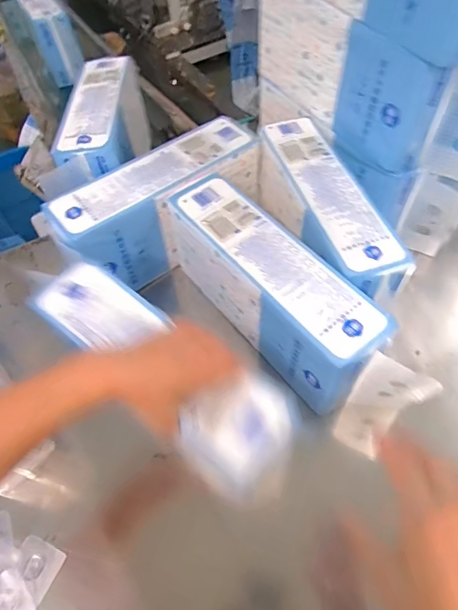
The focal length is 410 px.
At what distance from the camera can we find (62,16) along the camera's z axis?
102.2 cm

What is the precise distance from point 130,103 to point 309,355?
1.976ft

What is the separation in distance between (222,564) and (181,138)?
0.72 metres

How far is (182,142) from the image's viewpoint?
24.24 inches

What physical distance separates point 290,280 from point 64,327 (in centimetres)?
25.8

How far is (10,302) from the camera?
66.3cm

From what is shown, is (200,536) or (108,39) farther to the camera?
(108,39)

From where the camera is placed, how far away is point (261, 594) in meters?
0.72

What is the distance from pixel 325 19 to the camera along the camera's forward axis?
531mm

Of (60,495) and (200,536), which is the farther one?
(200,536)

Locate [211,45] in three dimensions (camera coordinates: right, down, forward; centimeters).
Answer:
(-9.7, -141.4, 224.9)

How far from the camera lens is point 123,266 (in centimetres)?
59.6

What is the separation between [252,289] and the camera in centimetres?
48.9

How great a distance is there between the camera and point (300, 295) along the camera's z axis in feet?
1.53

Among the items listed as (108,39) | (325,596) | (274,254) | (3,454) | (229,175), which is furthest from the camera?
(108,39)

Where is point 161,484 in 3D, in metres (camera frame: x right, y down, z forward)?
(-0.116, 0.309, 0.712)

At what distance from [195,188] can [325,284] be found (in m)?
0.23

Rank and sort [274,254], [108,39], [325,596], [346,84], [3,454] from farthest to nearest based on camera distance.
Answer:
[108,39] > [325,596] > [346,84] > [274,254] > [3,454]

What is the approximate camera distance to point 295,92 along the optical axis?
0.65 m

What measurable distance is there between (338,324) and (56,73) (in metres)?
1.07

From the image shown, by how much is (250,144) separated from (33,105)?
28.26 inches

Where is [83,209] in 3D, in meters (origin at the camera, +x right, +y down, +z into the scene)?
(-0.192, -0.126, 0.544)
